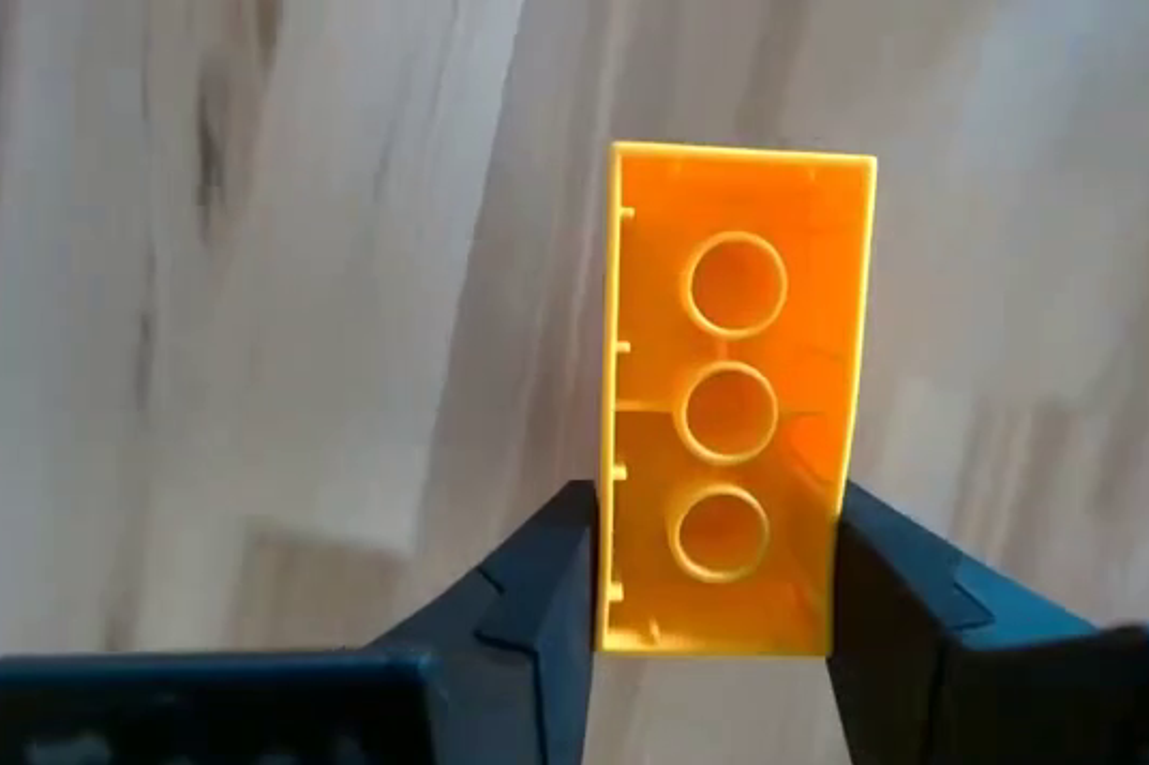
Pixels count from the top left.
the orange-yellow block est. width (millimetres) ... 31
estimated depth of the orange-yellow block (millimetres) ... 86
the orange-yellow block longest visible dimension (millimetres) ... 63
